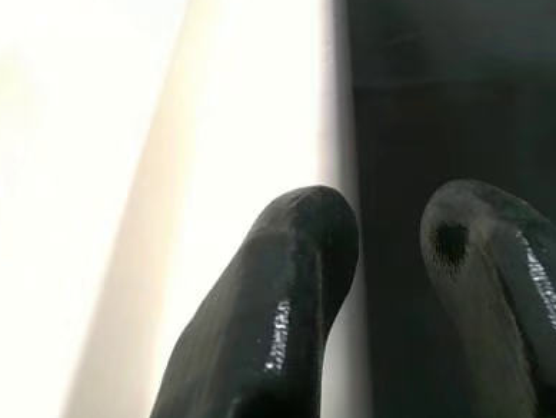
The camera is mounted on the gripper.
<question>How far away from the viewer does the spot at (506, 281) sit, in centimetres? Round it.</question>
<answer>7 cm.</answer>
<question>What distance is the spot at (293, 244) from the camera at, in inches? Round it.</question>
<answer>The depth is 3 in.</answer>
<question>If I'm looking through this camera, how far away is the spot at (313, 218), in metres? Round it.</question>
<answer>Depth: 0.08 m.</answer>
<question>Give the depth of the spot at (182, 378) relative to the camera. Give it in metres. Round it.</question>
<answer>Approximately 0.07 m.</answer>
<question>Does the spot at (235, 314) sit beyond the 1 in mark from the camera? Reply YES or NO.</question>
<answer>YES.</answer>
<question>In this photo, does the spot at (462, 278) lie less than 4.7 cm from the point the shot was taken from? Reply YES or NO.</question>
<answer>NO.</answer>
